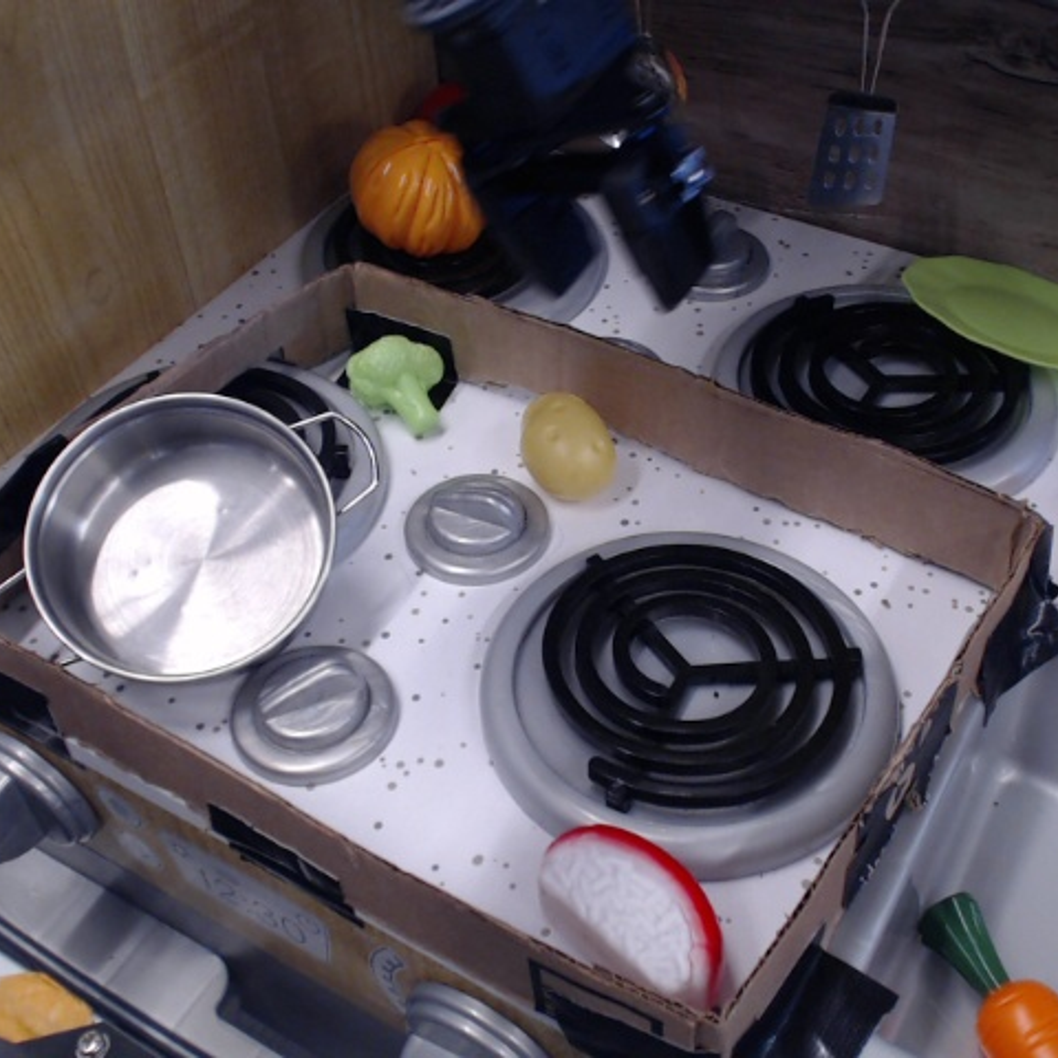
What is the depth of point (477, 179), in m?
0.423
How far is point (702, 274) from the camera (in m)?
0.414
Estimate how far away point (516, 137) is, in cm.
38.9
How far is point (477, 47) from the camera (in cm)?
37.1
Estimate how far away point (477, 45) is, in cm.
37.0
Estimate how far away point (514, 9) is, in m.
0.366
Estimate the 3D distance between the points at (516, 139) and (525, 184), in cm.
3.3
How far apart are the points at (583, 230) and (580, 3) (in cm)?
8.6
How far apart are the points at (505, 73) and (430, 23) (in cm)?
2.5
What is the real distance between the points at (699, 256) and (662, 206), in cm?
3.2
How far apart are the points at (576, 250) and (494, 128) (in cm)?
6.5
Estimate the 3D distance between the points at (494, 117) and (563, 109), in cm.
2.2
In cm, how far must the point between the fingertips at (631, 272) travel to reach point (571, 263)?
2.6
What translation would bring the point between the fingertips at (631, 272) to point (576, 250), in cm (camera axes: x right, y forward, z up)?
-1.8, 1.6, 1.1
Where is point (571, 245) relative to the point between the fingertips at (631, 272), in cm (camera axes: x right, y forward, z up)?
-2.0, 1.5, 1.2
